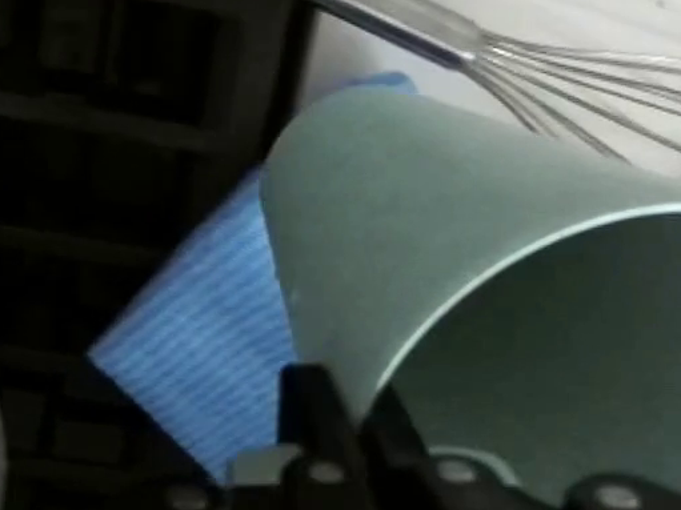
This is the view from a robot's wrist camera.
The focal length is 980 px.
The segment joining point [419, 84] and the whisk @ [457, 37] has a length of 1.9 in.
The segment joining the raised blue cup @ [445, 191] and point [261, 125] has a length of 8.4 in.
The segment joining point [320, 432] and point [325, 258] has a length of 2.1 in.
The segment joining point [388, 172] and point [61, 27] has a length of 8.6 in.
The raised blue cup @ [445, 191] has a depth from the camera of 7.0 in.
